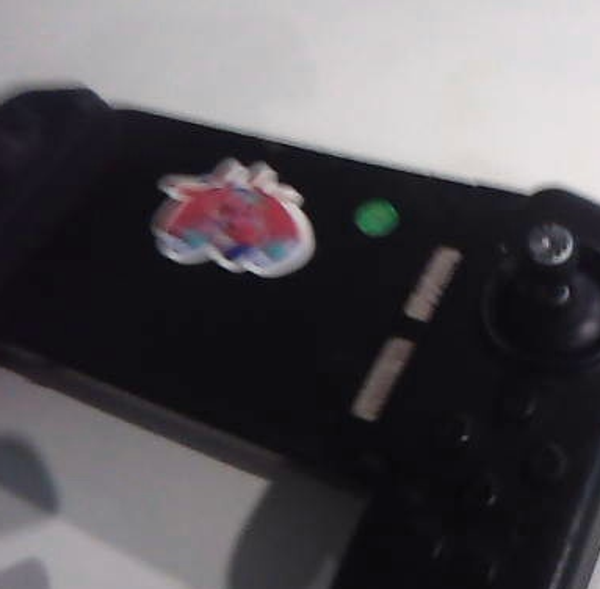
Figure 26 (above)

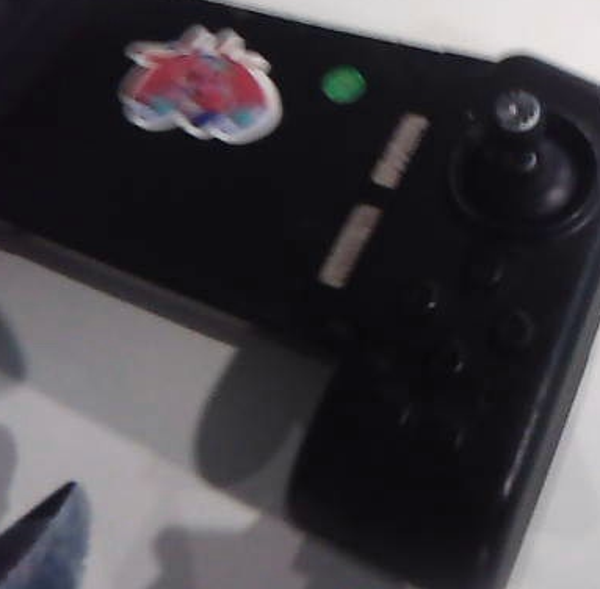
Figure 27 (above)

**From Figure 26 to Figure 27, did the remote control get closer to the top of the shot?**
Yes

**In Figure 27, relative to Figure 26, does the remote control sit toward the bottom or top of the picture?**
Top

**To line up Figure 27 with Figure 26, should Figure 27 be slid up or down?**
Down

